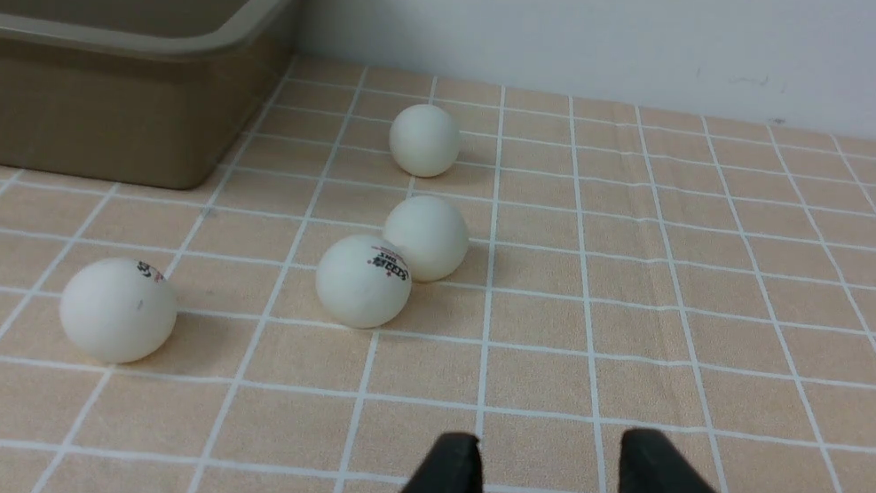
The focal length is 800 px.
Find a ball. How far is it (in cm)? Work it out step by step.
Location: (116, 300)
Endpoints: (89, 353), (148, 265)
Apparent size = sqrt((148 - 89)^2 + (353 - 265)^2) = 106 px
Physical size: about 3.9 cm
Distance = focal length * physical size / apparent size = 800 * 3.9 / 106 = 29.4 cm
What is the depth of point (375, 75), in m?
0.561
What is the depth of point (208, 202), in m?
0.412
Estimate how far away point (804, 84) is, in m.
0.574
